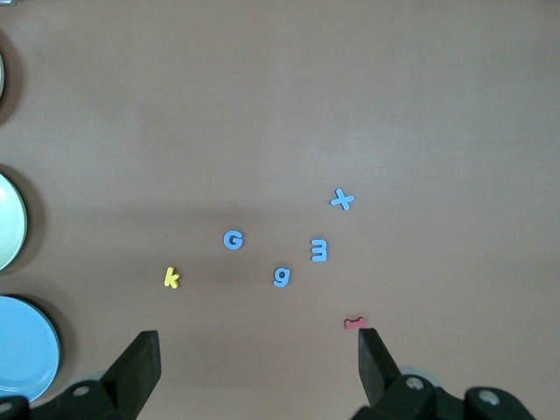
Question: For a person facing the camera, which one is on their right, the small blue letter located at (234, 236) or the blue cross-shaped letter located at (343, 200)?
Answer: the small blue letter

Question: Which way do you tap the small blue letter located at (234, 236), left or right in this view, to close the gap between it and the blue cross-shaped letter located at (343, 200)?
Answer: right

